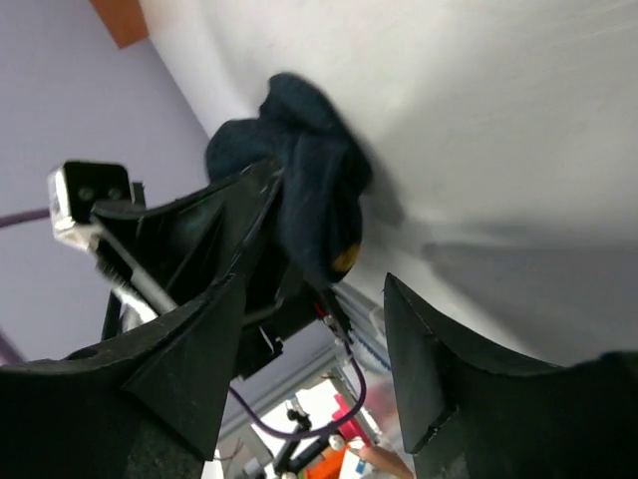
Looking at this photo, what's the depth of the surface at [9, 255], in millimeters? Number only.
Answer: 623
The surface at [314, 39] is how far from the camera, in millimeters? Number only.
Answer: 128
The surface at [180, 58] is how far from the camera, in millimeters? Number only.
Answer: 441
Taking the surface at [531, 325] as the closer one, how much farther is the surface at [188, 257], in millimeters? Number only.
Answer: 72
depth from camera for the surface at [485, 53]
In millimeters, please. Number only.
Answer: 72
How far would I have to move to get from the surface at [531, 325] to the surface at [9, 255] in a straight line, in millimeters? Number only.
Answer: 767
